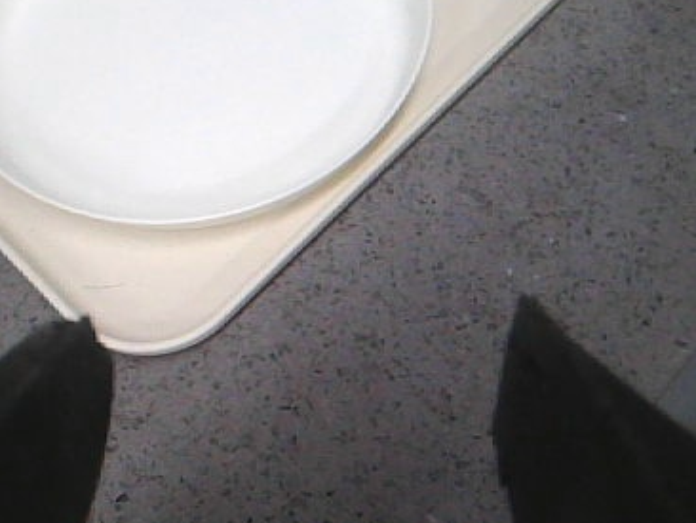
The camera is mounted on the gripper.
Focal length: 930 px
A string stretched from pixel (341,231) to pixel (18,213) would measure 4.5 in.
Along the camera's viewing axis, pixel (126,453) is 11.5 in out.
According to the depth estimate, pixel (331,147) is 12.9 in from the camera.
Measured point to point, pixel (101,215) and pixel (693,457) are 9.8 in apart.
